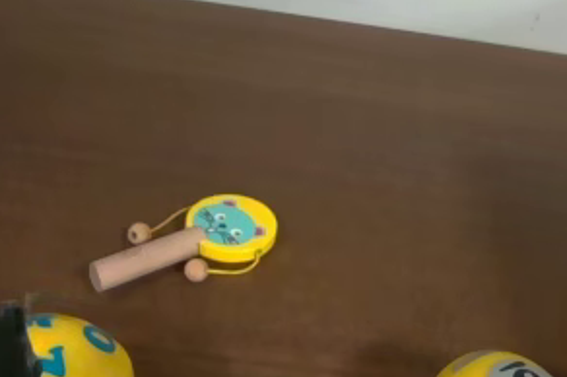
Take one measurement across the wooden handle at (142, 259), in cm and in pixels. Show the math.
True size ≈ 5.7 cm
Opposite edges: (90, 279), (203, 238)
Apparent size = √((203 − 90)² + (279 − 238)²) = 120 px
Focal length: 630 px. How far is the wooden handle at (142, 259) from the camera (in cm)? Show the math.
Distance = focal length × true size ÷ apparent size = 630 × 5.7 ÷ 120 = 29.9 cm
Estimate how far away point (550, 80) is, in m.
0.575
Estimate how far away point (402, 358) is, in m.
0.296
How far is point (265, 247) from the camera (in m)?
0.333
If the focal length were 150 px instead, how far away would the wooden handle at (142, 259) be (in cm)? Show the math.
Distance = focal length × true size ÷ apparent size = 150 × 5.7 ÷ 120 = 7.1 cm
